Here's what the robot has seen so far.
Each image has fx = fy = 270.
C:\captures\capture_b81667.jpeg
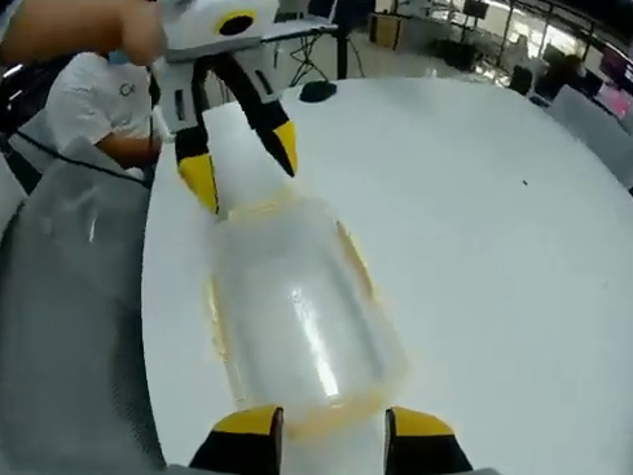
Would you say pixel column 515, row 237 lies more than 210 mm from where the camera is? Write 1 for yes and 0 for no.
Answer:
1
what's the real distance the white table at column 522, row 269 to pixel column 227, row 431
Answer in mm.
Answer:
Going straight from the white table at column 522, row 269 to pixel column 227, row 431 covers 337 mm.
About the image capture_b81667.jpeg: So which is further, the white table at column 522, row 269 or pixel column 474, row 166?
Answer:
Checking the white table at column 522, row 269 against pixel column 474, row 166, the farther from the camera turns out to be pixel column 474, row 166.
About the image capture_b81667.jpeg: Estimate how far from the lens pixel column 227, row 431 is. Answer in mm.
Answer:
Seen from the camera, pixel column 227, row 431 lies at a depth of 70 mm.
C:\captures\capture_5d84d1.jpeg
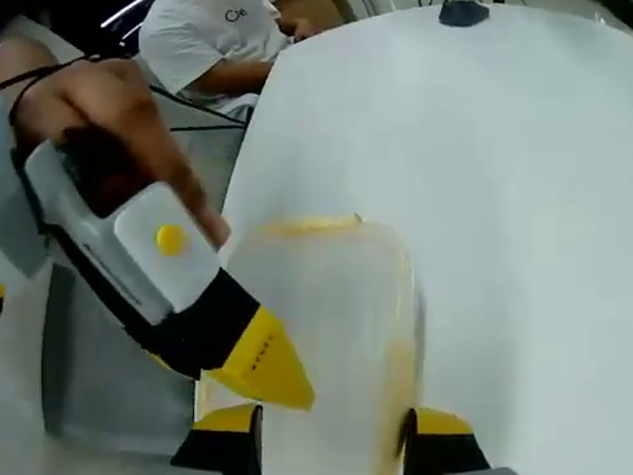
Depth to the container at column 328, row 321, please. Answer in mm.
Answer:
The depth at the container at column 328, row 321 is 191 mm.
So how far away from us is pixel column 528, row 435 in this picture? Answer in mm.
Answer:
Pixel column 528, row 435 is at a depth of 94 mm.
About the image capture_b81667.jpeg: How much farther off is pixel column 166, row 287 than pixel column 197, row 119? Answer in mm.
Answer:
The depth gap between pixel column 197, row 119 and the farther pixel column 166, row 287 is 95 mm.
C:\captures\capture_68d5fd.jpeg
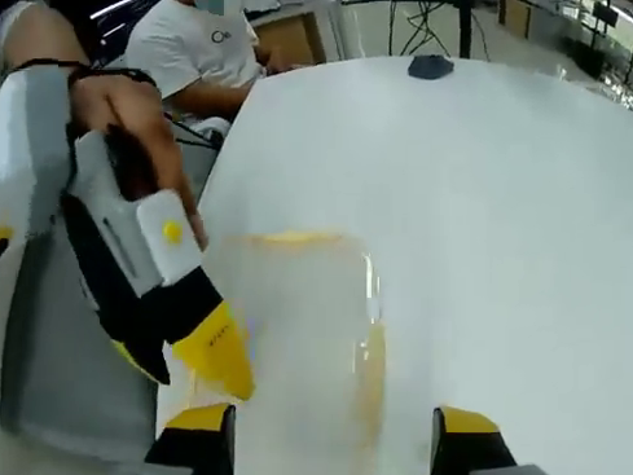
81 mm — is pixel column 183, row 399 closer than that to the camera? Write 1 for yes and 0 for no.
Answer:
0
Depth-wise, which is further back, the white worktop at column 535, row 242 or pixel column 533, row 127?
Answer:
Looking at the white worktop at column 535, row 242 and pixel column 533, row 127, the one further back is pixel column 533, row 127.
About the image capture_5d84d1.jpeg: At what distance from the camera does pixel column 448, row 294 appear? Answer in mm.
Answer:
The distance from the camera to pixel column 448, row 294 is 160 mm.
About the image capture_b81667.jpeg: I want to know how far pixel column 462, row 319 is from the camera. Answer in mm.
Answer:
The distance between the lens and pixel column 462, row 319 is 229 mm.
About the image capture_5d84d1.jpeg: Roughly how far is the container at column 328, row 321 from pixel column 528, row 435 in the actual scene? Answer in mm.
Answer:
distance from the container at column 328, row 321 to pixel column 528, row 435 is roughly 166 mm
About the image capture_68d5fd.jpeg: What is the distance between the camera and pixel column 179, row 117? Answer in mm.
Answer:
Pixel column 179, row 117 has a depth from the camera of 691 mm.
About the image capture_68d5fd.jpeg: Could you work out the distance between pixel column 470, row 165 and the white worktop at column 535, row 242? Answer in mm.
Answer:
Pixel column 470, row 165 and the white worktop at column 535, row 242 sit about 115 mm from each other.
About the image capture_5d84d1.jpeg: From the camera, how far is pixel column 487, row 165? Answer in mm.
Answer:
The distance between the lens and pixel column 487, row 165 is 182 mm.
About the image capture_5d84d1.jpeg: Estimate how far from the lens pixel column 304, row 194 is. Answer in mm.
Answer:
The range from the camera to pixel column 304, row 194 is 254 mm.
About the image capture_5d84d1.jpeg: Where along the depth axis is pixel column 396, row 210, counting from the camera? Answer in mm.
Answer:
Pixel column 396, row 210 is at a depth of 203 mm.
